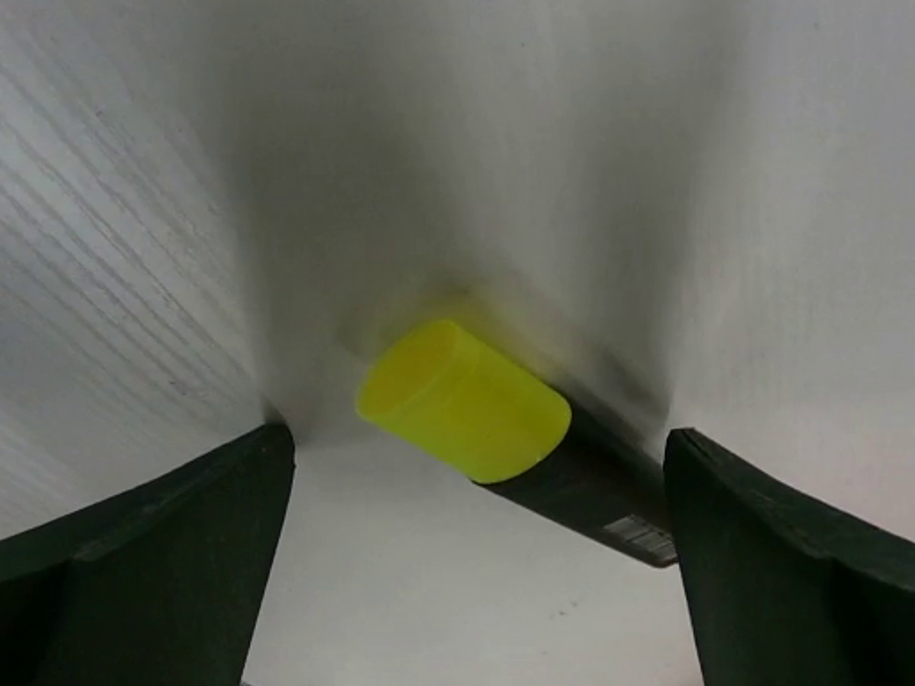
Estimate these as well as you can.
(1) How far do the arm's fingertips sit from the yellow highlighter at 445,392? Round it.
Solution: about 3 cm
